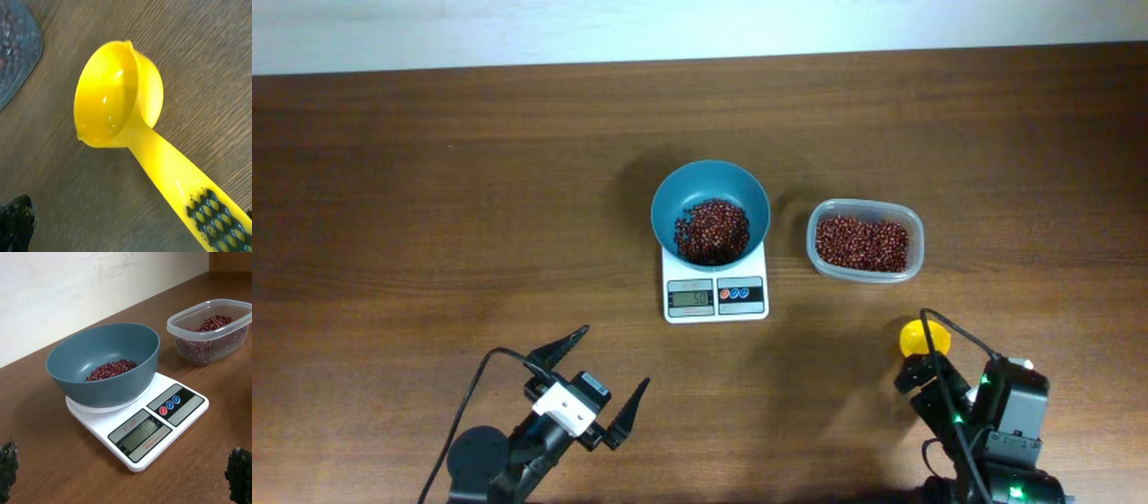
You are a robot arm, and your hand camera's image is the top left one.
How long is a straight line from the fingertips to the yellow scoop seen at (125, 98) (inches)? 2.9 inches
